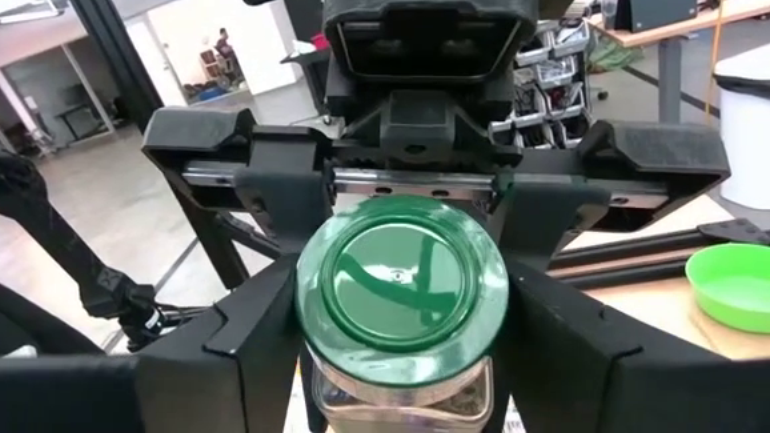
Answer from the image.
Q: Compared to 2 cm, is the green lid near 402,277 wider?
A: yes
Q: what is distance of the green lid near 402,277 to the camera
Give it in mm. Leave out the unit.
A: 86
